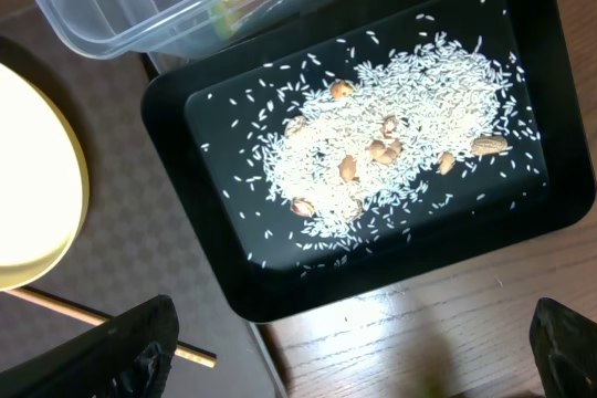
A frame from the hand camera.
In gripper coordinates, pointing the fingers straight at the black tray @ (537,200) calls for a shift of 14.9 cm right and 4.9 cm down.
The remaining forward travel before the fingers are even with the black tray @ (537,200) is 18.6 cm.
